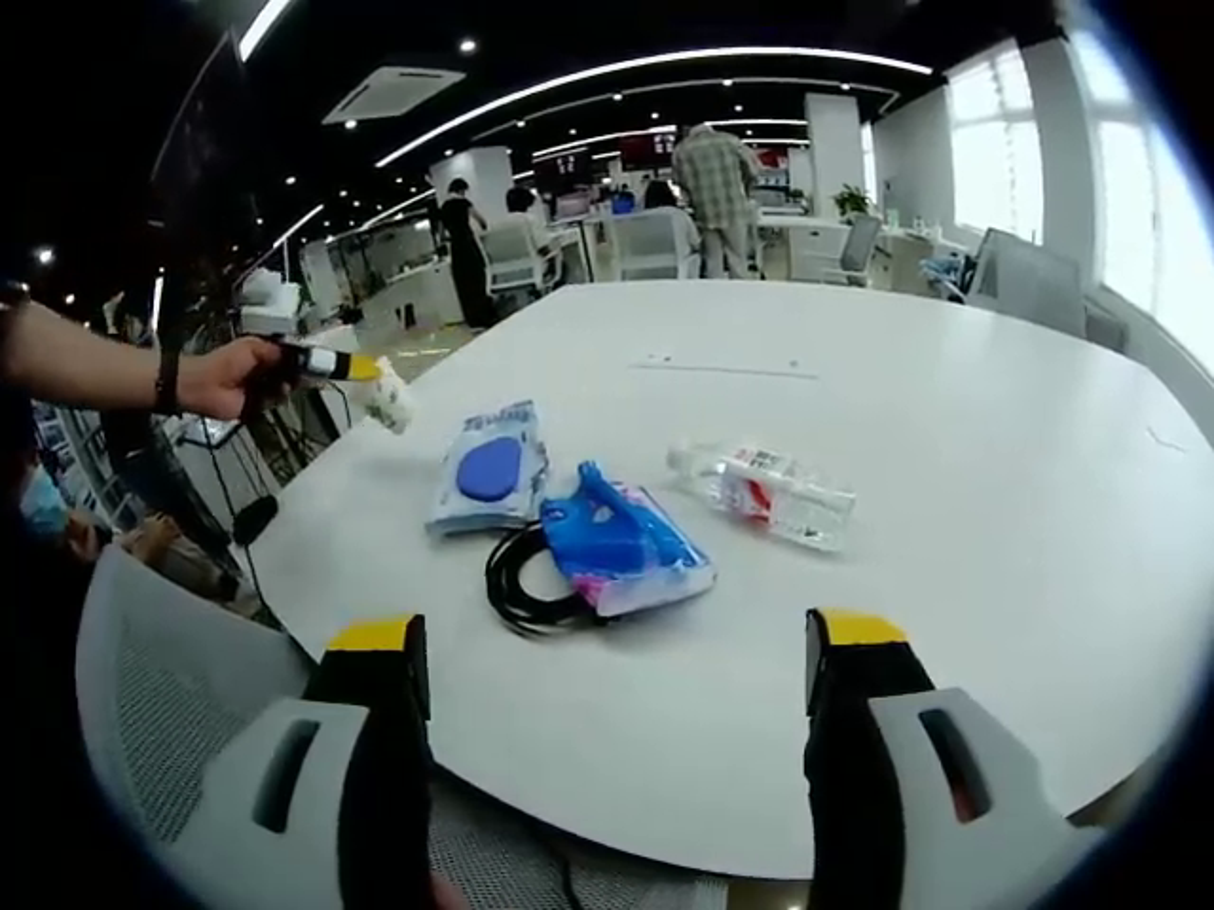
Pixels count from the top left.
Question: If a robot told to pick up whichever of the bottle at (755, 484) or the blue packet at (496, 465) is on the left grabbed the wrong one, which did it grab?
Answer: the bottle

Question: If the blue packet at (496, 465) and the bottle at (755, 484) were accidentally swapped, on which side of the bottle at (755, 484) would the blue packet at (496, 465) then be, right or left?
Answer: right

